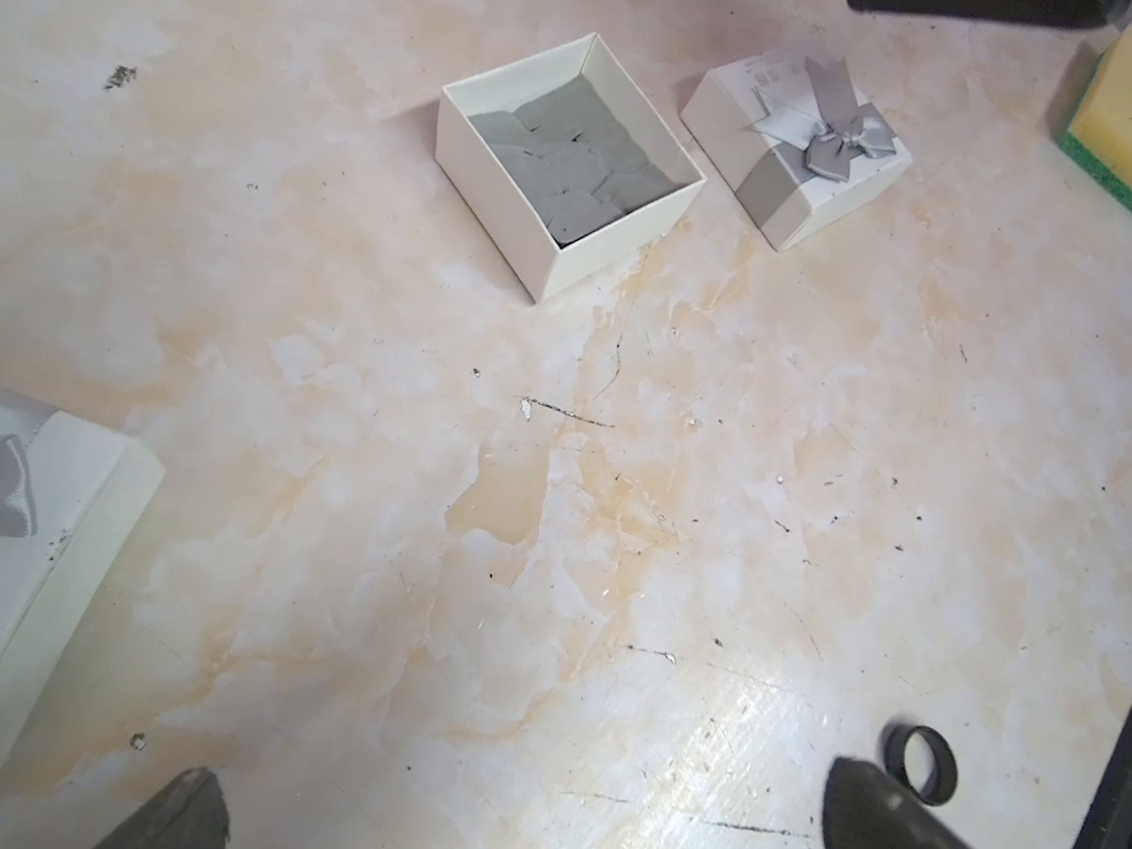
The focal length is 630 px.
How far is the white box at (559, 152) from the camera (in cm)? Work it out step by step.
Physical size ~ 8.5 cm
Opposite edges: (500, 67), (630, 253)
Apparent size = sqrt((630 - 500)**2 + (253 - 67)**2) = 227 px
Distance = focal length * physical size / apparent size = 630 * 8.5 / 227 = 23.6 cm
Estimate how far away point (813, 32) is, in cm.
33.9
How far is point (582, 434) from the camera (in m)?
0.224
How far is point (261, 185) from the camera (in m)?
0.222
